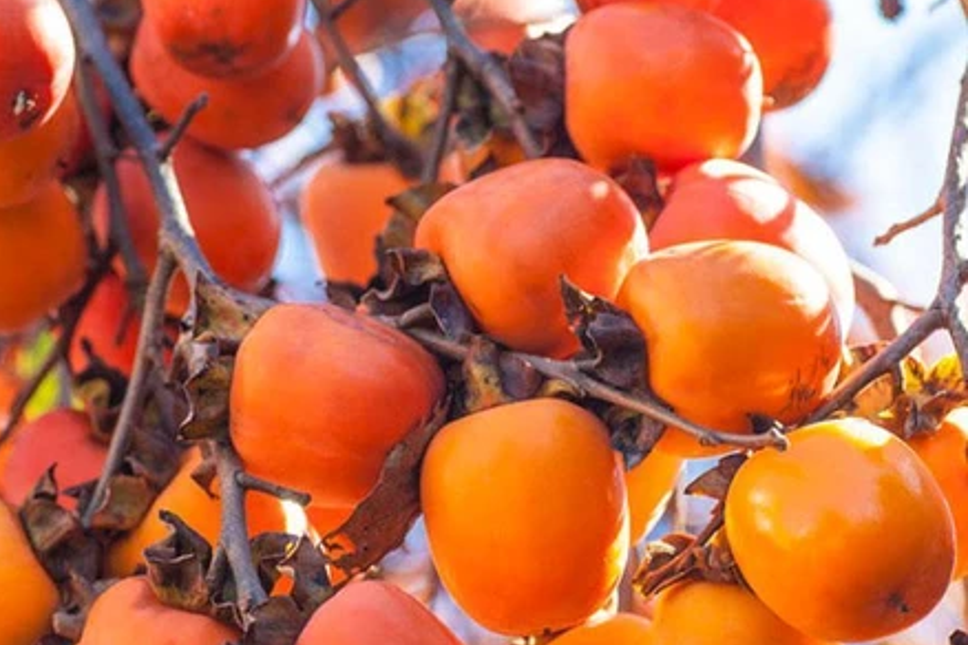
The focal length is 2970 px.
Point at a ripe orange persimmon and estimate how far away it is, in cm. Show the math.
Pixel: (527, 515)
Opposite edges: (511, 405), (540, 632)
Span in the image = sqrt((540 - 511)^2 + (632 - 405)^2) = 229 px
Actual span ≈ 6.6 cm
Distance from the camera = focal length * actual span / span in the image = 2970 * 6.6 / 229 = 85.6 cm
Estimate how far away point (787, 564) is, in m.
0.826
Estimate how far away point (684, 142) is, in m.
1.021
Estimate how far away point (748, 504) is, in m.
0.836
